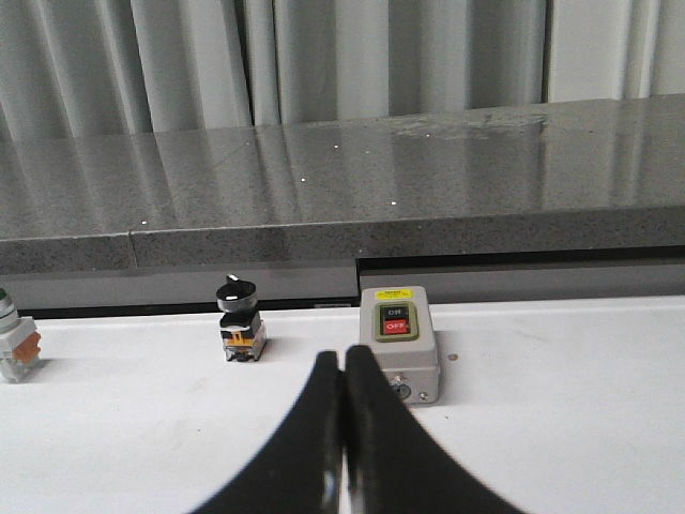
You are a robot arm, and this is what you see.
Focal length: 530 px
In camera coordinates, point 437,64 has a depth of 1091 mm.
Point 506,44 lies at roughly 1043 mm from the camera.
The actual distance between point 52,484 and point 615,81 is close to 1078 mm.
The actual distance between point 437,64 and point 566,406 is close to 861 mm.
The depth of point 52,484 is 354 mm.
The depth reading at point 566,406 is 382 mm.
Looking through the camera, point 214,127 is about 1126 mm away.
